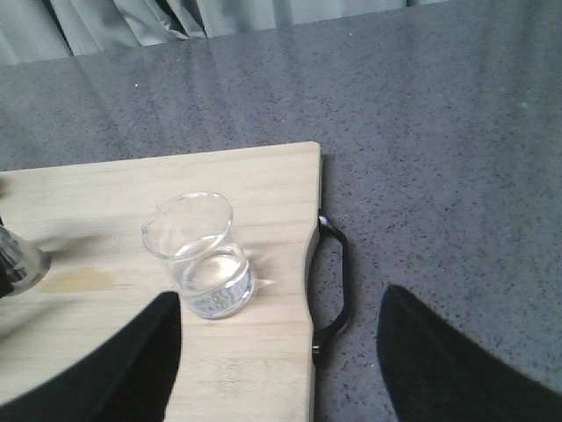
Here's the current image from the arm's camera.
Sideways distance, fingertips to the black handle located at x=347, y=280 (millimeters)? 40 right
Where along the depth axis is the black handle located at x=347, y=280, counting from the camera (millimeters)? Just the number. 264
